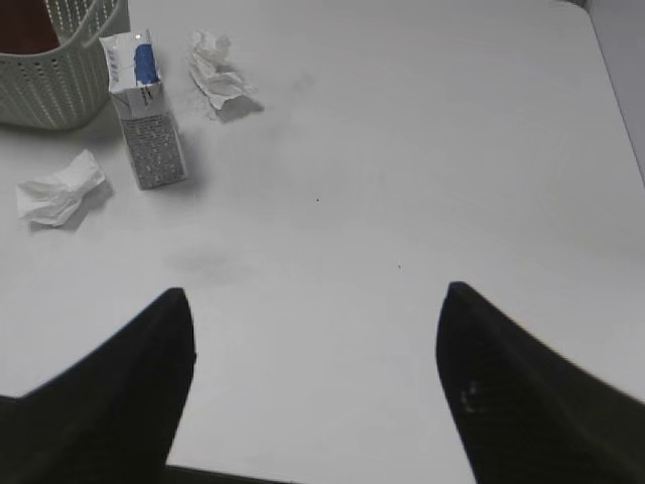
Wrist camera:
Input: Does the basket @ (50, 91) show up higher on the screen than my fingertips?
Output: Yes
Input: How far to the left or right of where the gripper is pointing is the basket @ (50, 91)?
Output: Left by 20.9 centimeters
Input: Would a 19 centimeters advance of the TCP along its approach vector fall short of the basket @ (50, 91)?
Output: Yes
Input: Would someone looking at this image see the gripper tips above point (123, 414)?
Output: Yes
